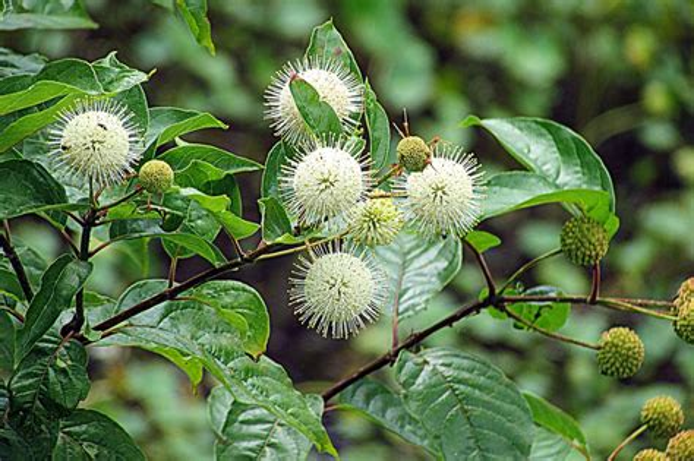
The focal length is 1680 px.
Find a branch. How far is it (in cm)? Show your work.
Pixel: (403, 346)
Edge pixels: (322, 395), (488, 299)
Size in pixels = sqrt((488 - 322)**2 + (395 - 299)**2) = 192 px
True size ~ 6.6 cm
Depth = focal length * true size / size in pixels = 1680 * 6.6 / 192 = 57.8 cm
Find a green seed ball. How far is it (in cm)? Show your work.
Pixel: (620, 353)
Edge pixels: (615, 376), (624, 328)
Size in pixels = sqrt((624 - 615)**2 + (376 - 328)**2) = 49 px
True size ~ 1.7 cm
Depth = focal length * true size / size in pixels = 1680 * 1.7 / 49 = 58.3 cm
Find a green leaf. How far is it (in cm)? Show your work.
Pixel: (217, 354)
Edge pixels: (123, 296), (334, 451)
Size in pixels = sqrt((334 - 123)**2 + (451 - 296)**2) = 262 px
True size ~ 7.9 cm
Depth = focal length * true size / size in pixels = 1680 * 7.9 / 262 = 50.7 cm
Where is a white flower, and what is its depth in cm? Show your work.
Pixel: (325, 88)
Edge pixels: (265, 111), (359, 82)
Size in pixels = sqrt((359 - 265)**2 + (111 - 82)**2) = 98 px
True size ~ 3.0 cm
Depth = focal length * true size / size in pixels = 1680 * 3.0 / 98 = 51.4 cm
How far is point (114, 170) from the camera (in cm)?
48.9
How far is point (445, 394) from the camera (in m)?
0.565
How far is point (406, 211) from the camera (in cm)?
51.6
